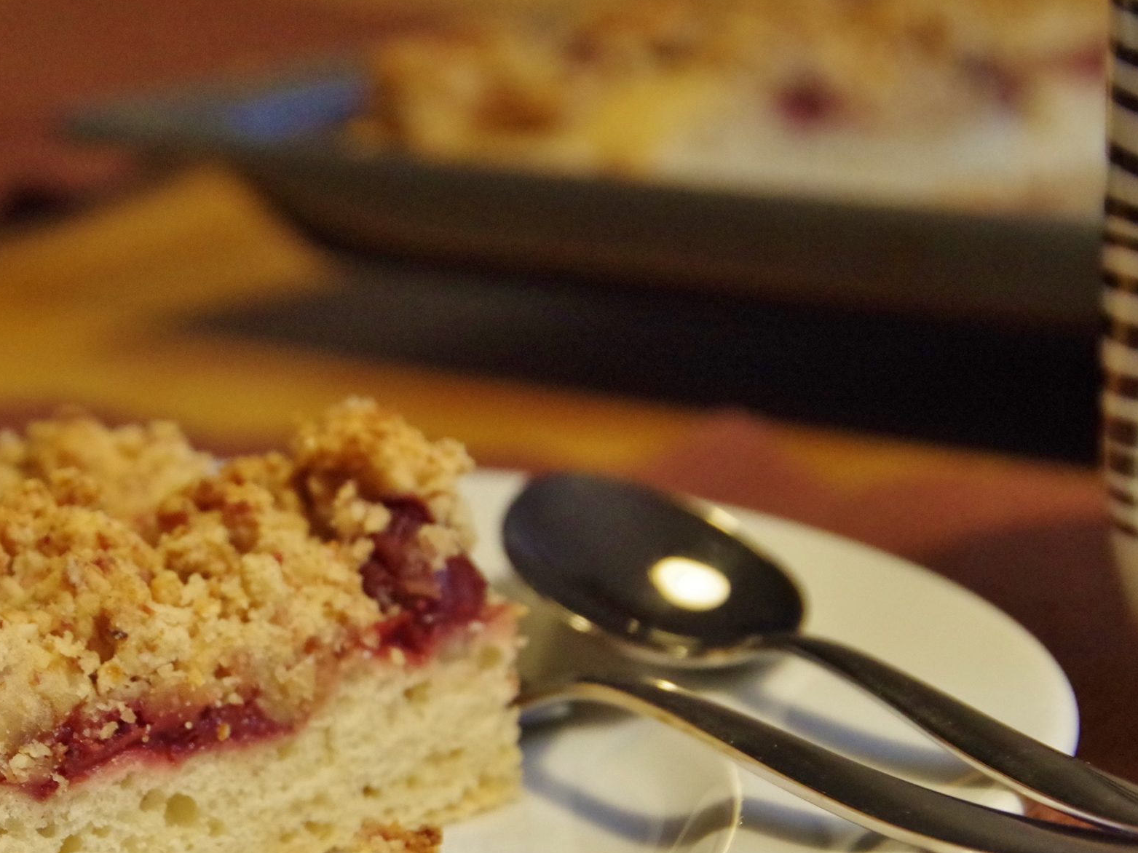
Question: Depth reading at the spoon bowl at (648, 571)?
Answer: 39.3 centimetres

